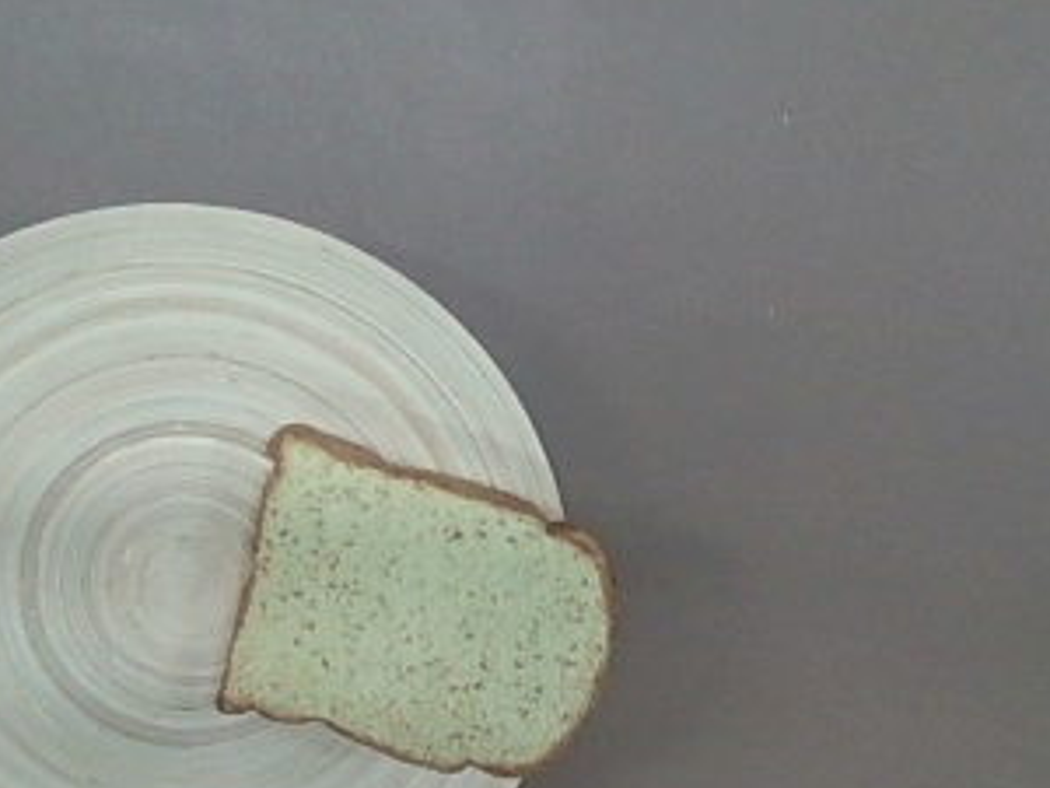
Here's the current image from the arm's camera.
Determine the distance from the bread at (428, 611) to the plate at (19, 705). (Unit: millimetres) Roughly 170mm in a straight line.
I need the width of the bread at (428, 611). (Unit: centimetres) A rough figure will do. Looks like 14cm.
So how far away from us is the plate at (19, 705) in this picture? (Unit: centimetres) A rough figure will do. The depth is 54cm.
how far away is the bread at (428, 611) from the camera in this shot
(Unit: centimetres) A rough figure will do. It's about 52cm away.
